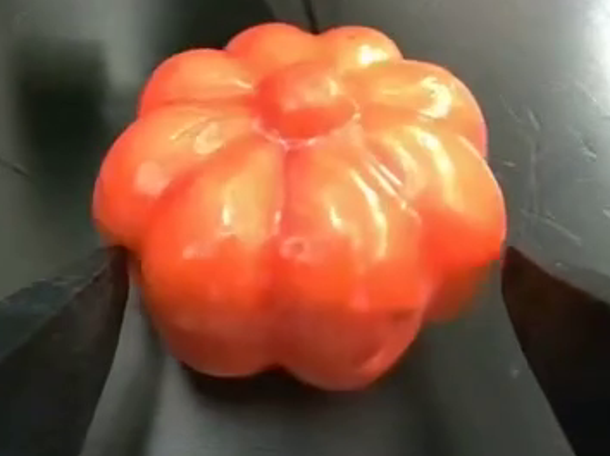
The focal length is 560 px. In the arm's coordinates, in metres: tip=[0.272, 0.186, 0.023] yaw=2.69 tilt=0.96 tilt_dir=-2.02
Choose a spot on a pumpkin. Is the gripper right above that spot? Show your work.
Pumpkin: at (305, 202)
Going straight down, the gripper lands at: (331, 274)
Error right in the picture ≈ -0.005 m
Error up in the picture ≈ 0.009 m
Picture right, in the arm's axes = (cos(yaw), sin(yaw)) = (cos(2.69), sin(2.69)) = (-0.900, 0.436)
Picture up, in the arm's axes = (-sin(yaw), cos(yaw)) = (-0.436, -0.900)
Move = error right * picture right + error up * picture up = -0.005 * (-0.900, 0.436) + 0.009 * (-0.436, -0.900) = (0.001, -0.010) m
Target = tip + move = (0.272, 0.186) + (0.001, -0.010) = (0.273, 0.176) m
Length of the move = sqrt(0.001^2 + (-0.010)^2) = 0.010 m
Lined up (within 0.02 m)? 0.010 < 0.02, so yes
